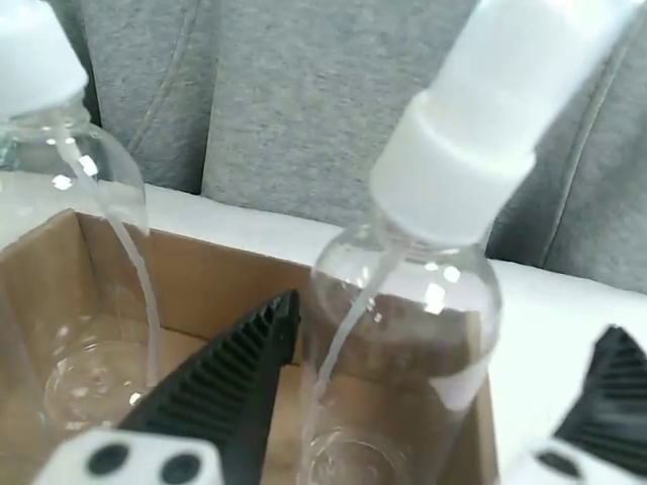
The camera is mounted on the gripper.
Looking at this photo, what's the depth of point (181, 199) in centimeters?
~29 centimeters
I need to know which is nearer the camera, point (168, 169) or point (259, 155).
point (259, 155)
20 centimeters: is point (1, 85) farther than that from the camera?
no
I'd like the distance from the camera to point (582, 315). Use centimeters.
~24 centimeters
